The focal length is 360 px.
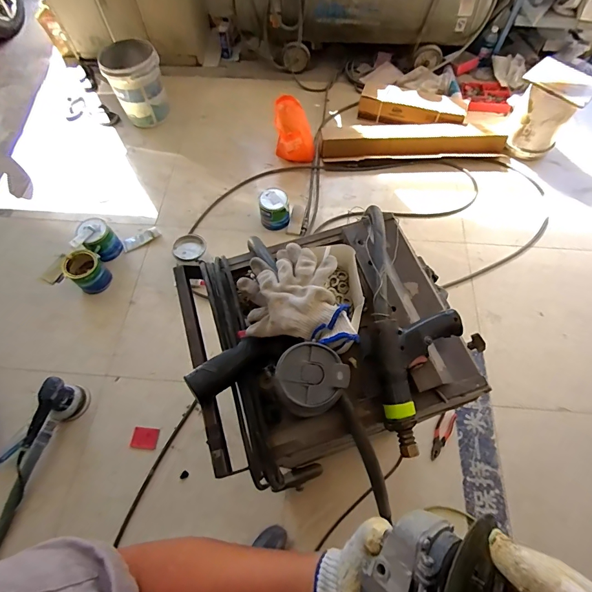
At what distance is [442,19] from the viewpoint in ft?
7.235

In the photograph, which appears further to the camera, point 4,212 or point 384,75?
point 384,75

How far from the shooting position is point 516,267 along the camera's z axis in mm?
1765

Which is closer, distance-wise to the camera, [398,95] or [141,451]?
[141,451]

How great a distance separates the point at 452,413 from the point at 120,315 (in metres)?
1.515

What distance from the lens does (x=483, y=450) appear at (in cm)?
142.0

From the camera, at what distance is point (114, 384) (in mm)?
1535

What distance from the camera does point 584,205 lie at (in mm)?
1972

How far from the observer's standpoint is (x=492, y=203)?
1.959 m

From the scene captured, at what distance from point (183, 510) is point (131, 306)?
35.64 inches

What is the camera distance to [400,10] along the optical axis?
2.196 meters

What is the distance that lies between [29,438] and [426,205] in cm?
203.5

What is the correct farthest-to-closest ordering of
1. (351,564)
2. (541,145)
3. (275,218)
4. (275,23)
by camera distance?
1. (275,23)
2. (541,145)
3. (275,218)
4. (351,564)

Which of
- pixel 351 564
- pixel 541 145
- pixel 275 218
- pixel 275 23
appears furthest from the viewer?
pixel 275 23

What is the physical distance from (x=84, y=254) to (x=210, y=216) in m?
0.635

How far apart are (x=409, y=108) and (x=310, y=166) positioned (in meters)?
0.664

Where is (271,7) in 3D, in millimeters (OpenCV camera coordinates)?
(-150, -1784, 2240)

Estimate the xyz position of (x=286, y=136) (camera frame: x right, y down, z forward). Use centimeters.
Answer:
(-5.1, -86.3, 196.2)

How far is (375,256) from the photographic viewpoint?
65.7 cm

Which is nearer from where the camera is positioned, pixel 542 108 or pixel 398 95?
pixel 542 108

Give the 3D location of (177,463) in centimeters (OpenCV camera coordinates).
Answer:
(-45.7, 64.7, 139.8)

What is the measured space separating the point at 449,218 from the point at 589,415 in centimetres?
108.4

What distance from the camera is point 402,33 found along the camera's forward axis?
7.438 ft
